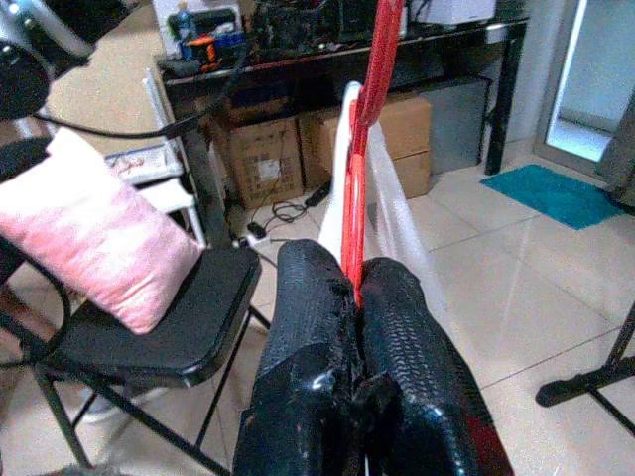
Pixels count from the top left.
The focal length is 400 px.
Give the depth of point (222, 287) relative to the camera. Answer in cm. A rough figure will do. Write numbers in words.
eighty-three centimetres
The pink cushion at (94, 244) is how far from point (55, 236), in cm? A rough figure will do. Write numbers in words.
six centimetres
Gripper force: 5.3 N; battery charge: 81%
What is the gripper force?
The gripper force is 5.3 N.
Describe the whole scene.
A black gripper points into a room with a shiny tiled floor, with red cords and a white bag in front of it. On the left, a pink pillow rests on a black folding chair. Behind them, cardboard boxes sit under a dark table with various items on top, and a teal mat lies on the floor to the right.
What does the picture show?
It shows a black gripper in a cluttered room with a pillow on a folding chair, a dark table with boxes beneath it, and a teal mat on the tiled floor.
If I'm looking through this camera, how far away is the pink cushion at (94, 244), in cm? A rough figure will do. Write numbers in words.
seventy-one centimetres
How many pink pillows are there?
Just one.
